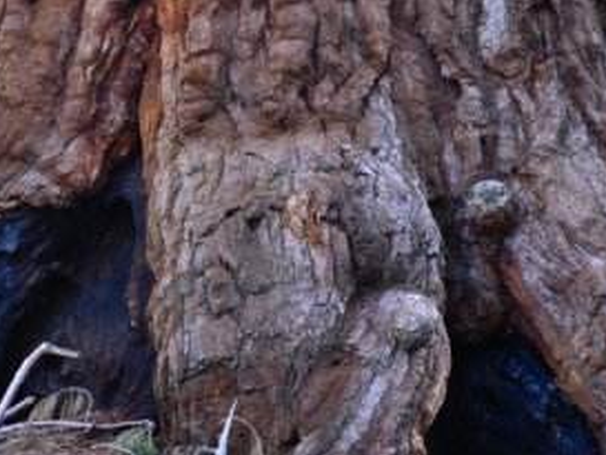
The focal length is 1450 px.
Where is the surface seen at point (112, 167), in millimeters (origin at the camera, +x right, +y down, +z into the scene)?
(-540, -170, 4124)

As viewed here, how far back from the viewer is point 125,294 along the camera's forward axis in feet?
13.8

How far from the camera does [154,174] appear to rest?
3.89m

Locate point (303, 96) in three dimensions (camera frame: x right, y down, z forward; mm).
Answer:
(0, -349, 3862)

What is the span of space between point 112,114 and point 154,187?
1.22 feet

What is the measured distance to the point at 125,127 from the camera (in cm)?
411

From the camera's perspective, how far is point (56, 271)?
4.21 metres

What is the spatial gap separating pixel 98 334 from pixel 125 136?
0.58 metres

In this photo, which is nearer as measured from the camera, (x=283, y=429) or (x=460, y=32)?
(x=283, y=429)

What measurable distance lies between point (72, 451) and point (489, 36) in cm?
157

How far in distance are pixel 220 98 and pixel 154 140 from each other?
0.24m

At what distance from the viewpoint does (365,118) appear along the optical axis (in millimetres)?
3824

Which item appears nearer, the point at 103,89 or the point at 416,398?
the point at 416,398

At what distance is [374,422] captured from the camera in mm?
3257

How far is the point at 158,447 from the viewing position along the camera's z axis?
3640 mm

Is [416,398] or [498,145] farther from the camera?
[498,145]

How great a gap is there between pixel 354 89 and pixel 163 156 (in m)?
0.54

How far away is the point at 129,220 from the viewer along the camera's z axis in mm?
4269

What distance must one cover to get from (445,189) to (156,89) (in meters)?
0.86

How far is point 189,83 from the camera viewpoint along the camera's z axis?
12.7 feet

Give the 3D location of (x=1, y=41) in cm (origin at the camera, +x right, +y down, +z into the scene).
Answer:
(-89, -55, 426)
